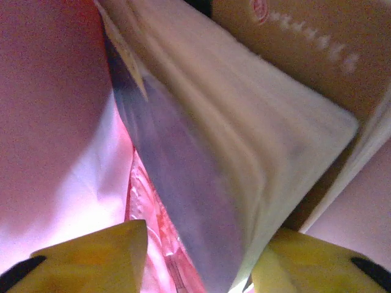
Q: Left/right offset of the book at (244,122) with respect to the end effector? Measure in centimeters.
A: 1.3 centimeters right
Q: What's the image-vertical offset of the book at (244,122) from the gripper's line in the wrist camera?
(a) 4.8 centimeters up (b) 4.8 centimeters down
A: (a)
